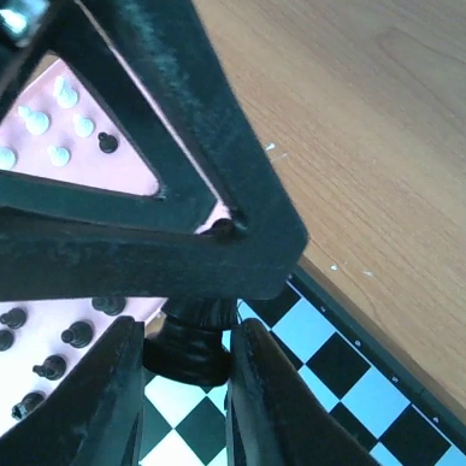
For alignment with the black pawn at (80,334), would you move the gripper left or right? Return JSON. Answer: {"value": "left"}
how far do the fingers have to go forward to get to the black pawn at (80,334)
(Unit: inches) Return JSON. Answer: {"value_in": 7.5}
